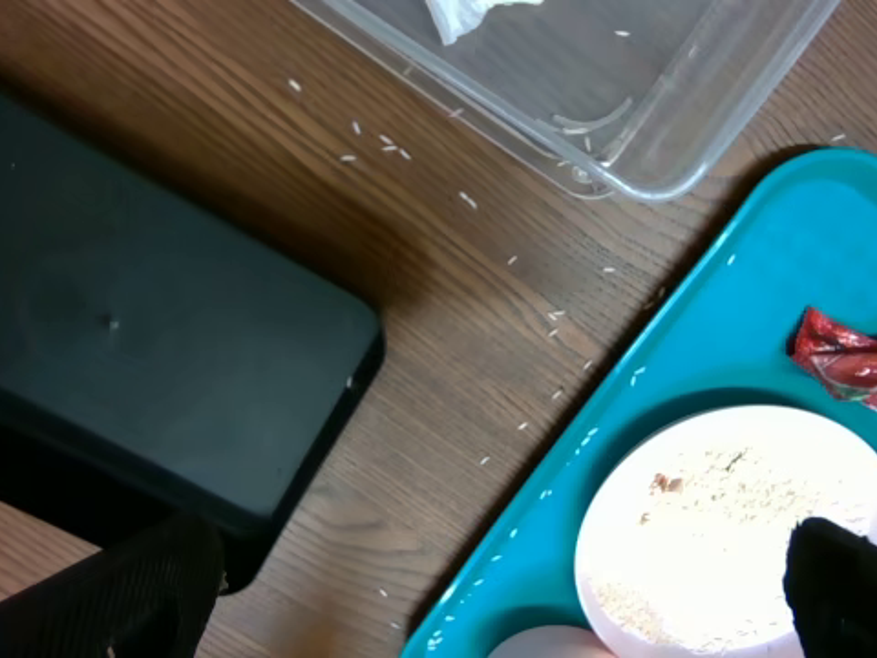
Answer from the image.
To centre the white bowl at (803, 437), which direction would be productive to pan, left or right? right
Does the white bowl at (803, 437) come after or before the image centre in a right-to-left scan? before
